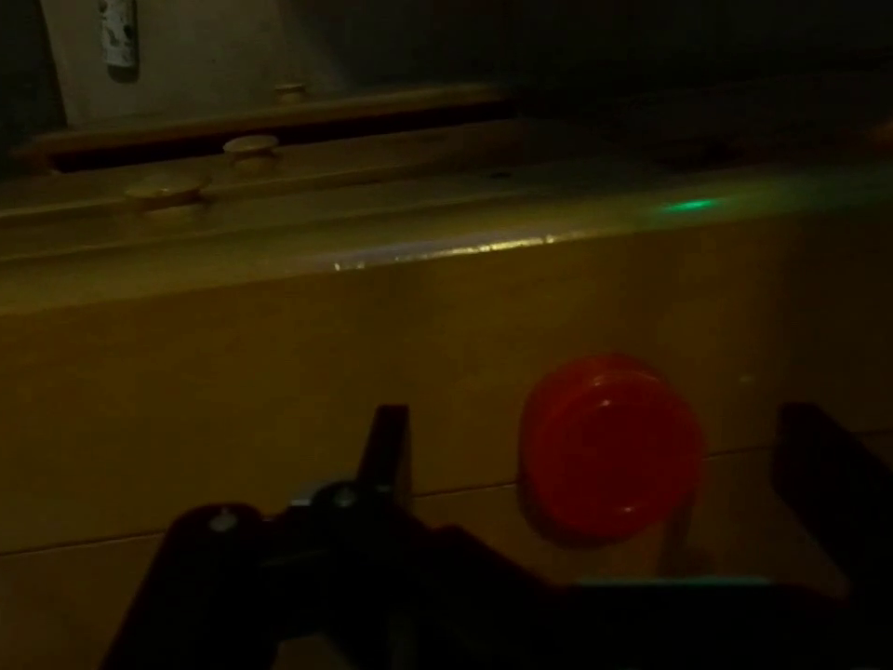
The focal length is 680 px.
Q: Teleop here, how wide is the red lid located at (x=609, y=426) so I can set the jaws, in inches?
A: ~2.1in
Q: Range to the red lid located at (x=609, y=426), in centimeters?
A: ~20.1cm
